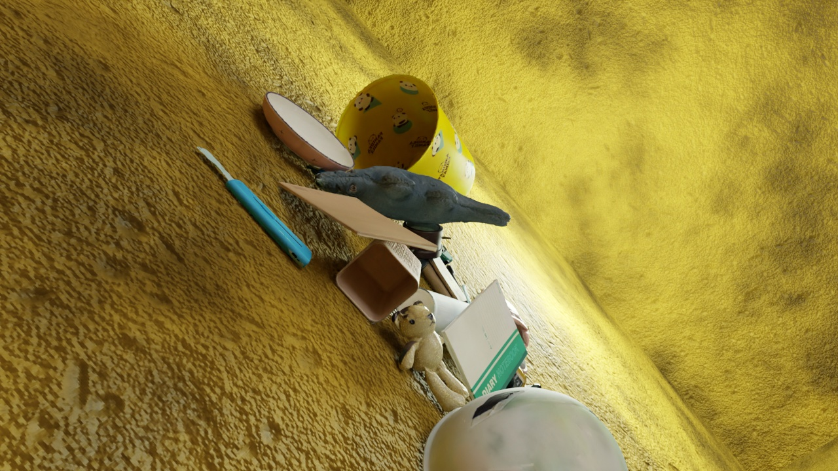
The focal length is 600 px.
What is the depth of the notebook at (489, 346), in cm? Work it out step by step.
Edges: (468, 305), (504, 388)
Real span: about 14.8 cm
Apparent span = sqrt((504 - 468)^2 + (388 - 305)^2) = 90 px
Distance from the camera = focal length * real span / apparent span = 600 * 14.8 / 90 = 98.7 cm
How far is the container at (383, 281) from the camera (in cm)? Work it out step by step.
Edges: (353, 303), (411, 251)
Real span: about 11.3 cm
Apparent span = sqrt((411 - 353)^2 + (303 - 251)^2) = 78 px
Distance from the camera = focal length * real span / apparent span = 600 * 11.3 / 78 = 86.9 cm
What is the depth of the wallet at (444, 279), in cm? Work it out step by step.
Edges: (433, 259), (461, 301)
Real span: about 9.6 cm
Apparent span = sqrt((461 - 433)^2 + (301 - 259)^2) = 50 px
Distance from the camera = focal length * real span / apparent span = 600 * 9.6 / 50 = 115.2 cm
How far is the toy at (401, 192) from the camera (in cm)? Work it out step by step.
Edges: (317, 174), (506, 225)
Real span: about 34.8 cm
Apparent span = sqrt((506 - 317)^2 + (225 - 174)^2) = 196 px
Distance from the camera = focal length * real span / apparent span = 600 * 34.8 / 196 = 106.5 cm
